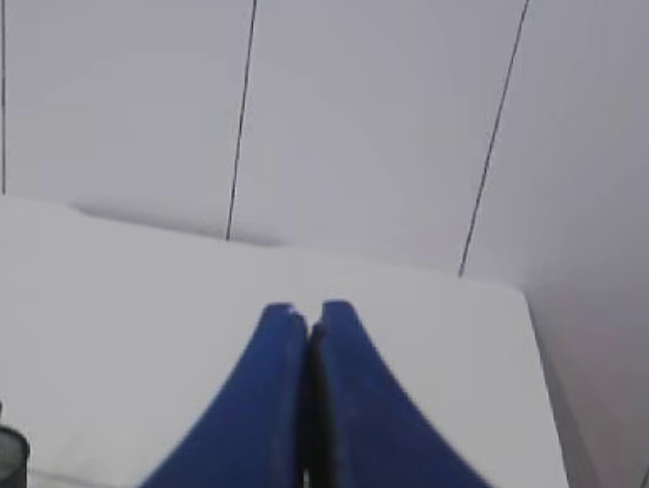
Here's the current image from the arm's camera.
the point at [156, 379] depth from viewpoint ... 107cm
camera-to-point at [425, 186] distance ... 128cm
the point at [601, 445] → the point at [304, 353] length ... 143cm
